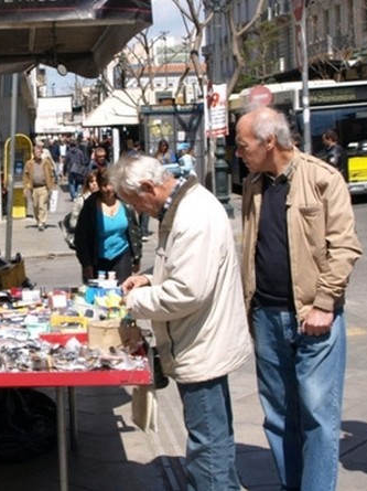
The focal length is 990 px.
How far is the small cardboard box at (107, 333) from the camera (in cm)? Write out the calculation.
Opposite edges: (87, 335), (121, 335)
Real span: about 15.2 cm
Apparent span = 121 - 87 = 34 px
Depth = focal length * real span / apparent span = 990 * 15.2 / 34 = 442.6 cm
